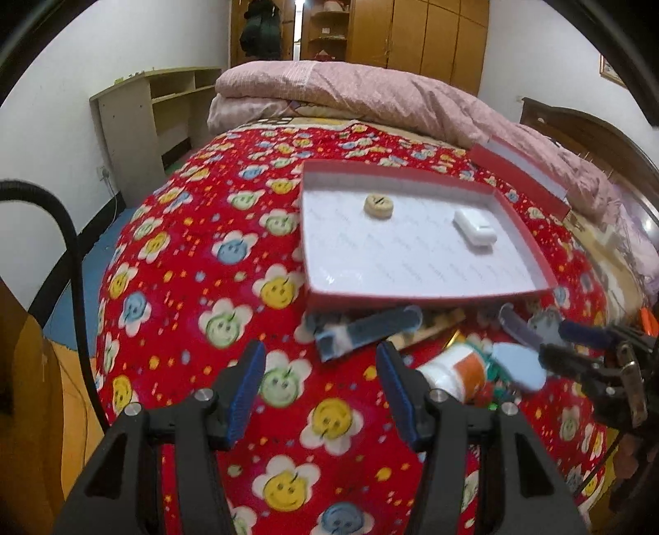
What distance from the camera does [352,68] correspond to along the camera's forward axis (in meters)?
0.65

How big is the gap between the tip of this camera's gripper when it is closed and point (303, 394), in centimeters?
4.9

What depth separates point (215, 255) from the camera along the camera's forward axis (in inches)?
8.30

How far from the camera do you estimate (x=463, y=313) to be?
18.5cm

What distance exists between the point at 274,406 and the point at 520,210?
0.47m

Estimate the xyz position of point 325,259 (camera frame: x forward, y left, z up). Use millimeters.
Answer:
(214, -6, 18)

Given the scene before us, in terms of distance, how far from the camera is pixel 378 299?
0.16 metres

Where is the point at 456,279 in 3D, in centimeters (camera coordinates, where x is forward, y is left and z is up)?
(21.6, -13.2, 0.2)

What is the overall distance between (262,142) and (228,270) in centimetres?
33.6

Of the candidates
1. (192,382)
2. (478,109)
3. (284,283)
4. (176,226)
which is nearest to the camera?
(192,382)

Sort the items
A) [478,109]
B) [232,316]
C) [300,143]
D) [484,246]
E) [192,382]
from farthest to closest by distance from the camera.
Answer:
[478,109] → [300,143] → [484,246] → [232,316] → [192,382]

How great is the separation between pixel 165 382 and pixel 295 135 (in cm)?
49.7

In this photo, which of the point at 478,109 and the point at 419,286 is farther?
the point at 478,109

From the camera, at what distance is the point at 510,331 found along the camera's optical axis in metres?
0.18

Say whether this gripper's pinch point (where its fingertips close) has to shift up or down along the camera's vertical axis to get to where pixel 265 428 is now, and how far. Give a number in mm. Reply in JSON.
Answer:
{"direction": "down", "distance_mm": 59}

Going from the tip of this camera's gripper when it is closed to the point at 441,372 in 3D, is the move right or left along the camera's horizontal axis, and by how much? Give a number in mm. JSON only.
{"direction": "right", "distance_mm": 73}

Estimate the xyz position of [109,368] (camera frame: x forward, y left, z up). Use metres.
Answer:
(0.146, 0.173, -0.072)

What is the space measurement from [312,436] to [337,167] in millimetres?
261

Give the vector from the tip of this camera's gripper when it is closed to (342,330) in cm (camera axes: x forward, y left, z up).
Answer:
(3.6, -1.6, 0.2)

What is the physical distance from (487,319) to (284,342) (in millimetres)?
183

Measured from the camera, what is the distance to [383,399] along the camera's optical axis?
0.512ft

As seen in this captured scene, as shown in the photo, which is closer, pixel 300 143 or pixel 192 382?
pixel 192 382

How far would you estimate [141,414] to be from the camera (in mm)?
59

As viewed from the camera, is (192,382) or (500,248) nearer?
(192,382)

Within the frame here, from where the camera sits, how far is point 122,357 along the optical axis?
0.495ft

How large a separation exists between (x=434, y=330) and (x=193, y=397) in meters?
0.17

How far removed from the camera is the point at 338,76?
63.2cm
